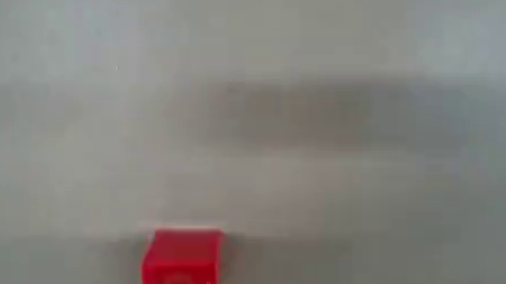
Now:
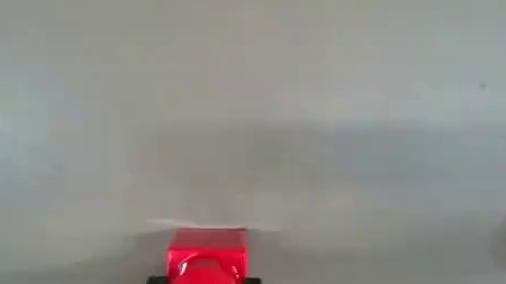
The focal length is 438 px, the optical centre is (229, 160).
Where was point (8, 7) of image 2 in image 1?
out of view
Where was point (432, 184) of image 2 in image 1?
out of view
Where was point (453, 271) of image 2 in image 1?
out of view
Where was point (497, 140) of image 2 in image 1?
out of view
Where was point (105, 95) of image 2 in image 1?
out of view
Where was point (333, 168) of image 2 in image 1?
out of view
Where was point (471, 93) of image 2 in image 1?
out of view
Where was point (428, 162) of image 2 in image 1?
out of view
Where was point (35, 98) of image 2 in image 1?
out of view
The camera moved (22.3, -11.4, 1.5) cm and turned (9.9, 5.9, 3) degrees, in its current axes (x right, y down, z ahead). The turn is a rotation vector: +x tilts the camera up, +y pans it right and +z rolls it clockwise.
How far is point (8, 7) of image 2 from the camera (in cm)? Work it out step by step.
In image 1: out of view, so can't triangulate
Depth by eye: about 18.4 cm
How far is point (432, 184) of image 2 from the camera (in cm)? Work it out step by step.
In image 1: out of view, so can't triangulate
Depth by eye: about 20.5 cm
